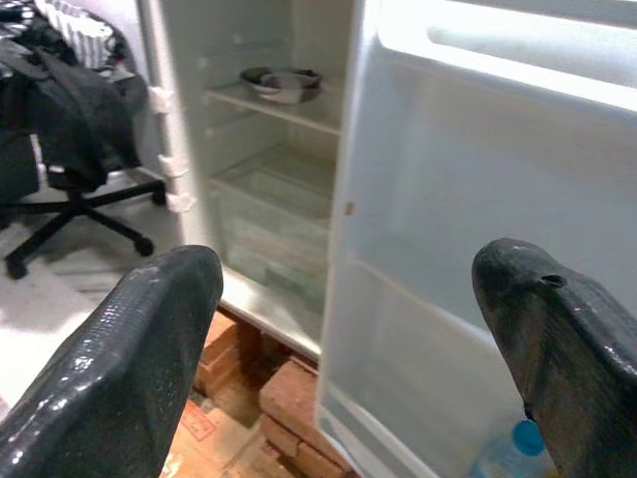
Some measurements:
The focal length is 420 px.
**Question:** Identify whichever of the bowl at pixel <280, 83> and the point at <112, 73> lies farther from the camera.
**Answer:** point at <112, 73>

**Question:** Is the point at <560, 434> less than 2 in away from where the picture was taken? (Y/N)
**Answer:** N

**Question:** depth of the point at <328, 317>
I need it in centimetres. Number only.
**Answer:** 51.3

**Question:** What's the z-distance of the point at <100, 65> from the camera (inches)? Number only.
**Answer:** 49.4

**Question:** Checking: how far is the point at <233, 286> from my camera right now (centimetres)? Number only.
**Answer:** 94.2

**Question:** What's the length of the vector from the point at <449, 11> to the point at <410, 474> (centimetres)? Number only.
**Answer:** 50.5

